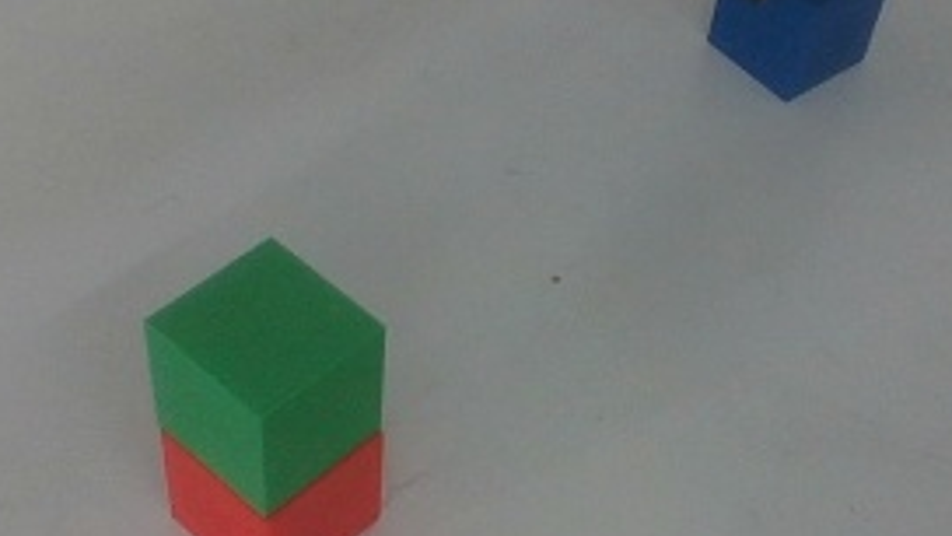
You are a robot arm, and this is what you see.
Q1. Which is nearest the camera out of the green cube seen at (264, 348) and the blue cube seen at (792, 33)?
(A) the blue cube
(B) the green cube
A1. B

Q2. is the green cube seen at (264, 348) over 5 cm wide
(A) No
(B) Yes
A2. B

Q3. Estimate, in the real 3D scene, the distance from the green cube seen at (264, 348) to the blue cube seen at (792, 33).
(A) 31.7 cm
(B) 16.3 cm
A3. A

